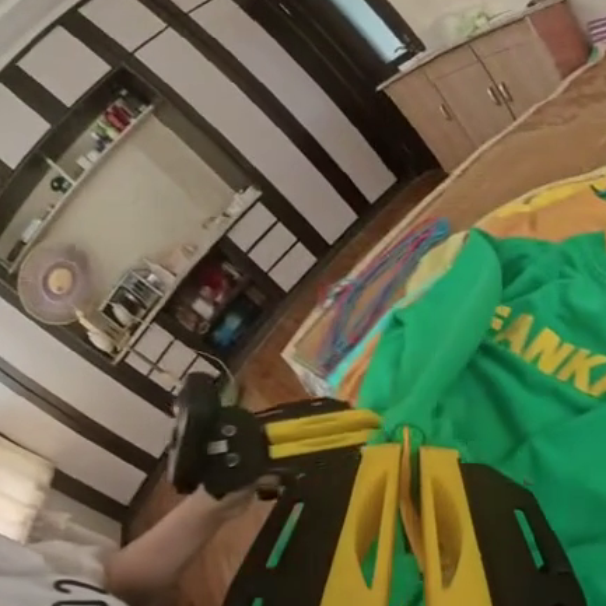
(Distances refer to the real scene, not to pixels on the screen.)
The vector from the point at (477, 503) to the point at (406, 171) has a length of 3.55 m.
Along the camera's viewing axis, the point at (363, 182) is 3.25 m out.
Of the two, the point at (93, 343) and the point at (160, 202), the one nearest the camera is the point at (93, 343).
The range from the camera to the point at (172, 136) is 3.16 m.
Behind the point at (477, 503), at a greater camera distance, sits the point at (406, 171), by 3.25 m.
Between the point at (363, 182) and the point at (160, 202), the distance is 1.61 m.
